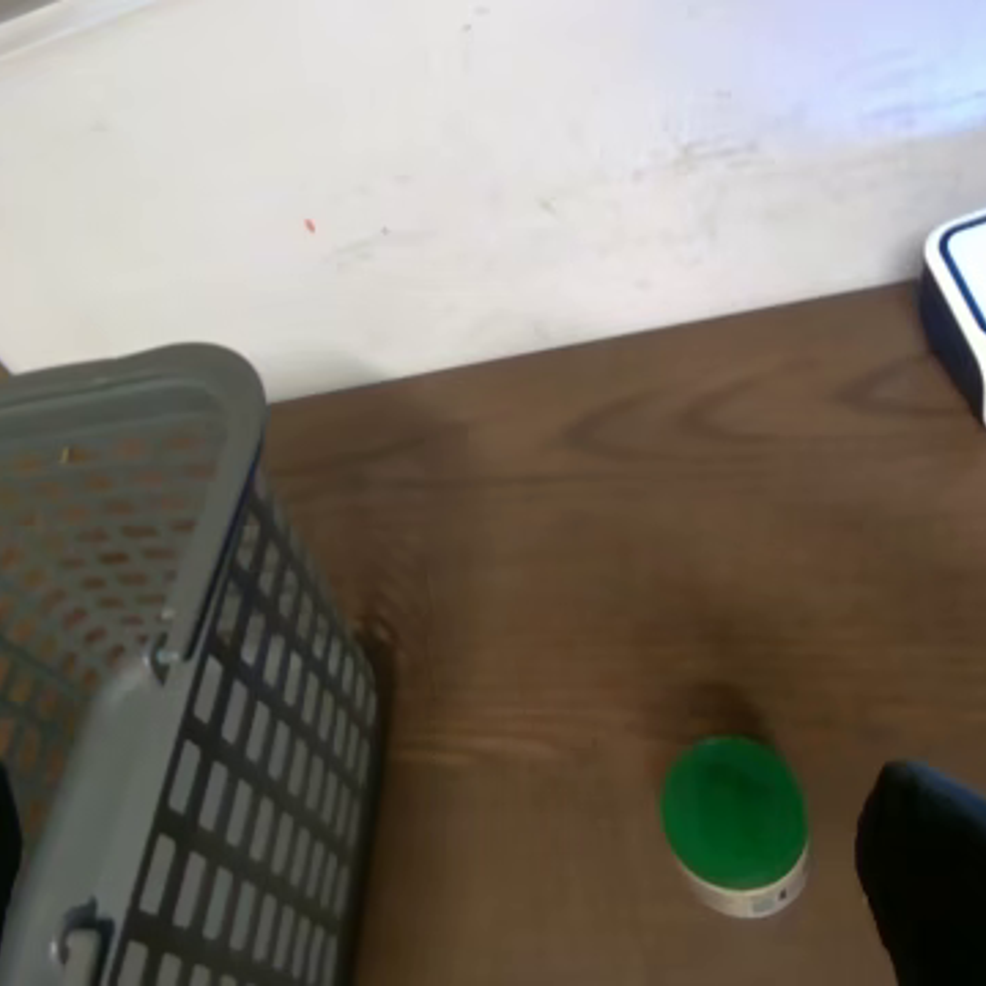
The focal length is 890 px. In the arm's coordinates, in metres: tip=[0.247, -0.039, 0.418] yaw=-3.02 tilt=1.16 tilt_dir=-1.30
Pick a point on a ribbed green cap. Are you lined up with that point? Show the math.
Ribbed green cap: at (732, 795)
Going straight down, the gripper lands: below the image
Error right in the image ~ 0.037 m
Error up in the image ~ 0.118 m
Image right, in the arm's axes = (cos(yaw), sin(yaw)) = (cos(-3.02), sin(-3.02)) = (-0.993, -0.121)
Image up, in the arm's axes = (-sin(yaw), cos(yaw)) = (0.121, -0.993)
Move = error right * image right + error up * image up = 0.037 * (-0.993, -0.121) + 0.118 * (0.121, -0.993) = (-0.022, -0.122) m
Target = tip + move = (0.247, -0.039) + (-0.022, -0.122) = (0.225, -0.161) m
Distance to move = sqrt((-0.022)**2 + (-0.122)**2) = 0.124 m
Lined up (within 0.02 m)? 0.124 >= 0.02, so no
